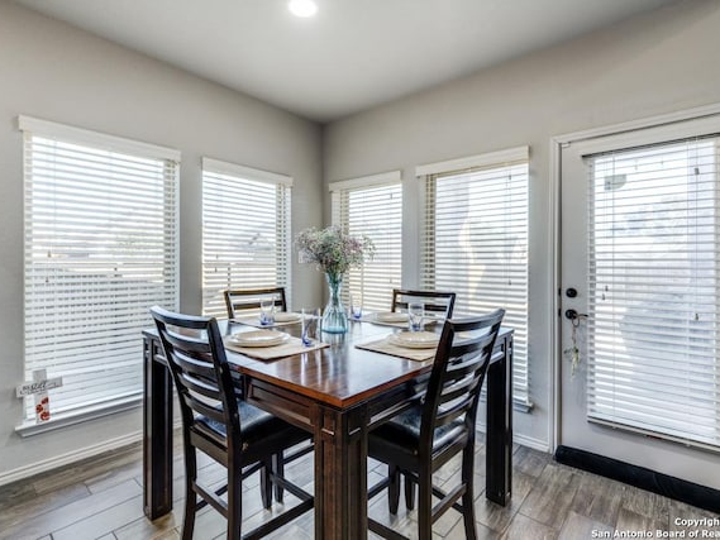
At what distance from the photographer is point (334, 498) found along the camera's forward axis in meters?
1.08

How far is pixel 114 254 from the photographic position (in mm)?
2479

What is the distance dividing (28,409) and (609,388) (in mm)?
3491

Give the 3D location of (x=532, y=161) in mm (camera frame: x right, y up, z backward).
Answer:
(1188, 755, -2636)

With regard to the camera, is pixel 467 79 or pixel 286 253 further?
pixel 286 253

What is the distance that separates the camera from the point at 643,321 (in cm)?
226

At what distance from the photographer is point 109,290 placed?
8.06 feet

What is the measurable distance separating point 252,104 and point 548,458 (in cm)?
355

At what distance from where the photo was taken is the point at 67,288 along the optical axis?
228 cm

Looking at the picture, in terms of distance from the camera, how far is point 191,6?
2.12 metres

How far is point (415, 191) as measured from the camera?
128 inches

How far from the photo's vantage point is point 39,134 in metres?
2.16

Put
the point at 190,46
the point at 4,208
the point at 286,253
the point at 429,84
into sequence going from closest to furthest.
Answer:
the point at 4,208
the point at 190,46
the point at 429,84
the point at 286,253

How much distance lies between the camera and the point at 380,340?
5.93 feet

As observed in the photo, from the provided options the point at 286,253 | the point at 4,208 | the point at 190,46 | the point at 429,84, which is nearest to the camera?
the point at 4,208

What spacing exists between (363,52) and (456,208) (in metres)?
1.32

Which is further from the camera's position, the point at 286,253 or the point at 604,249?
the point at 286,253

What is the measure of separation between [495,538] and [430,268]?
190 centimetres

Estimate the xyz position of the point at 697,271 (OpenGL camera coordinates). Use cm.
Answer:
(184, -1, -210)

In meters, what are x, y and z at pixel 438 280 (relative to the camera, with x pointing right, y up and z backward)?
(0.64, -0.08, -3.13)

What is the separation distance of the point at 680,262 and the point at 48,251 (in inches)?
144

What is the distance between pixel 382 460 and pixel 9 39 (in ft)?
9.73

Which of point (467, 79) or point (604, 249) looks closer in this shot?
point (604, 249)
